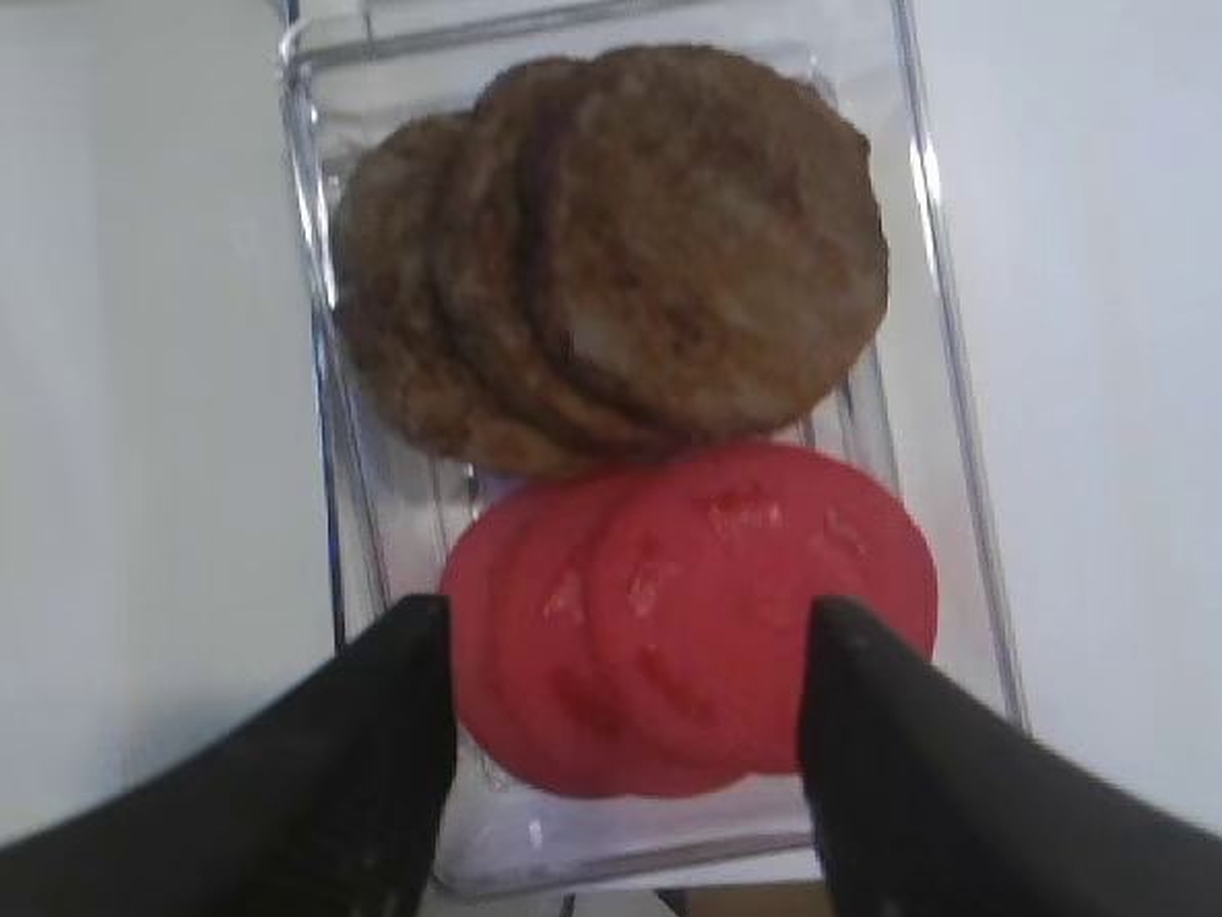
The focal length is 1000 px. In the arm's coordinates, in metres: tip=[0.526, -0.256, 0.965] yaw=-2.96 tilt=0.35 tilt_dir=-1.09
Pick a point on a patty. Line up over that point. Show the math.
Patty: at (704, 279)
Spot straight below the gripper: (676, 549)
Offset right in the image ≈ 0.006 m
Offset up in the image ≈ 0.061 m
Image right, in the arm's axes = (cos(yaw), sin(yaw)) = (cos(-2.96), sin(-2.96)) = (-0.984, -0.181)
Image up, in the arm's axes = (-sin(yaw), cos(yaw)) = (0.181, -0.984)
Move = offset right × image right + offset up × image up = 0.006 × (-0.984, -0.181) + 0.061 × (0.181, -0.984) = (0.005, -0.061) m
New position = tip + move = (0.526, -0.256) + (0.005, -0.061) = (0.531, -0.317) m
Length of the move = √(0.005² + (-0.061)²) = 0.061 m
Already lined up (within 0.02 m)? 0.061 ≥ 0.02, so no
